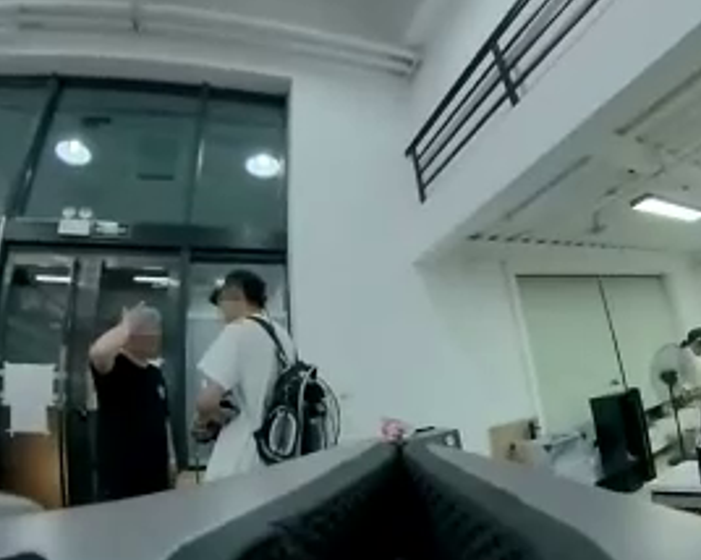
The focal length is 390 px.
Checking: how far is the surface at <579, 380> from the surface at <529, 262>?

163 cm.

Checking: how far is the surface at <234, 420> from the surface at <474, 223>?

256 cm.

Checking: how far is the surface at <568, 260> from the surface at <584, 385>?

170 cm.

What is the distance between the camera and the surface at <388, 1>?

421 cm.

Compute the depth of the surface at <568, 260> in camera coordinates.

491 cm.

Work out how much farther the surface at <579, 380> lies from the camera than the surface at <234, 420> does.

287 cm.

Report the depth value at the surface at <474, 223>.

331 cm.

